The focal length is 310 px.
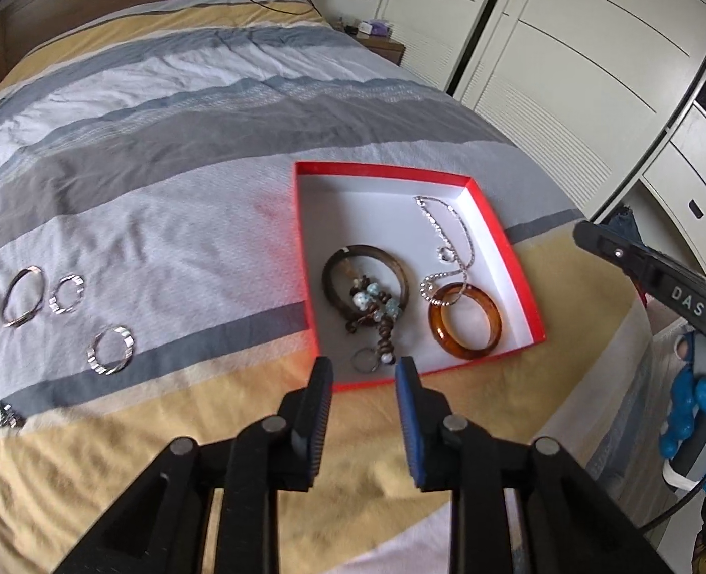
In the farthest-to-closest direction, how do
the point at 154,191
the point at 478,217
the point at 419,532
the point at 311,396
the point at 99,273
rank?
the point at 478,217, the point at 154,191, the point at 99,273, the point at 419,532, the point at 311,396

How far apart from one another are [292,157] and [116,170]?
22.1cm

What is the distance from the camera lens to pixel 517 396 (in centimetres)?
23.6

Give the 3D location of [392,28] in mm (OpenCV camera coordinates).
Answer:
(224, -1565, 1368)

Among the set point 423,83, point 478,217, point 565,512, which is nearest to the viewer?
point 565,512

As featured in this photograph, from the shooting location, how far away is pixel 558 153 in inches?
36.29

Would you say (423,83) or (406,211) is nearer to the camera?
(406,211)

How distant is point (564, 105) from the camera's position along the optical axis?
31.99 inches

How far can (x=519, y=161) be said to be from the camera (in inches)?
19.25

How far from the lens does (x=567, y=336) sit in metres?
0.285

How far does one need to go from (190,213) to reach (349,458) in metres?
0.250

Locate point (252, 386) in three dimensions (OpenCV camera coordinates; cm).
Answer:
(-7.0, 6.9, 19.8)

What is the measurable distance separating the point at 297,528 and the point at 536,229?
435 mm

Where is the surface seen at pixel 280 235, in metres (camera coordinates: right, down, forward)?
(-0.065, -0.046, 0.269)

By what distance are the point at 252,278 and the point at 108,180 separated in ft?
0.765

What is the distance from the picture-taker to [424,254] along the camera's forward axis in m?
0.299

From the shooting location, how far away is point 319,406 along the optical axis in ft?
0.287

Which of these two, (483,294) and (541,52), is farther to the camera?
(541,52)

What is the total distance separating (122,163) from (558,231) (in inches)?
23.88

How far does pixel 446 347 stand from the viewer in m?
0.247

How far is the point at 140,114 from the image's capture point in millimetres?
338

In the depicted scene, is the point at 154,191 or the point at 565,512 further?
the point at 154,191
